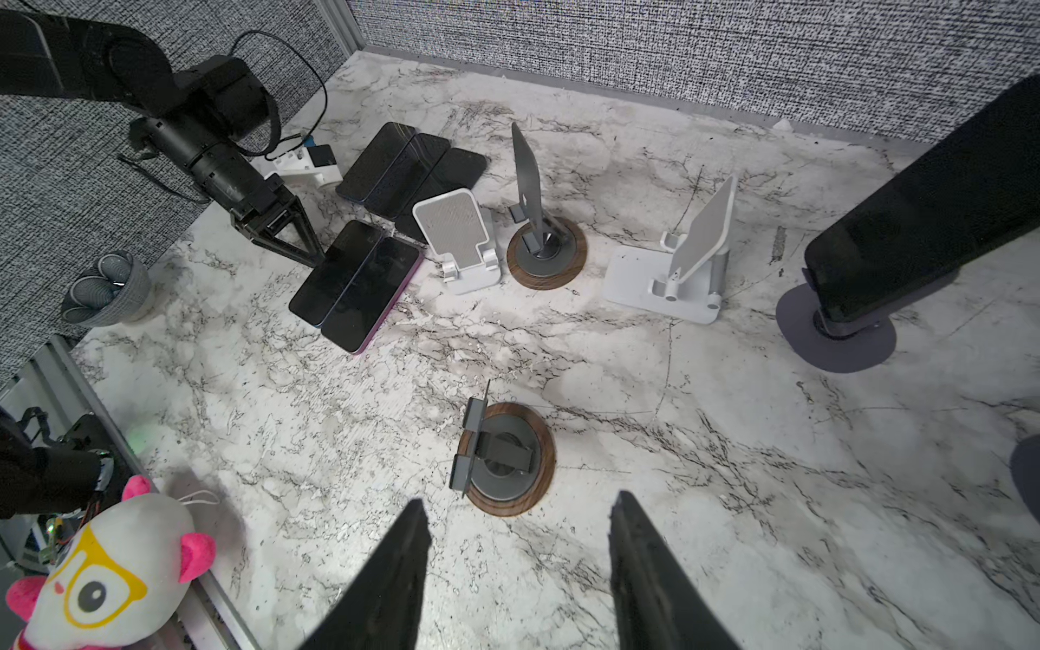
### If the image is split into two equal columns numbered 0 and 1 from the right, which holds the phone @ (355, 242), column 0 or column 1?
column 1

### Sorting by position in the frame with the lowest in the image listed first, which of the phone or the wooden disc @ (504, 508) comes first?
the wooden disc

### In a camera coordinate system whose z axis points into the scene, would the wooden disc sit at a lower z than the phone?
yes

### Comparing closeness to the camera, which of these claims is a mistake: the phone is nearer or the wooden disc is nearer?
the phone is nearer

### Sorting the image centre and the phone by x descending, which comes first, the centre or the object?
the centre

